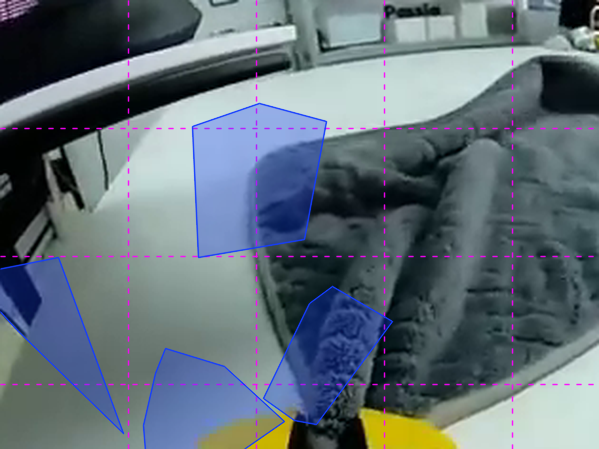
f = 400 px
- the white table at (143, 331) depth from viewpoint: 19.0cm
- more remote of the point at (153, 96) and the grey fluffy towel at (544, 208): the grey fluffy towel at (544, 208)
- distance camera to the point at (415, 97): 55.1cm
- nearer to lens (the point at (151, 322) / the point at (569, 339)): the point at (569, 339)
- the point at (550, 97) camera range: 33.4cm
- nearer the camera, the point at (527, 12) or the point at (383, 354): the point at (383, 354)
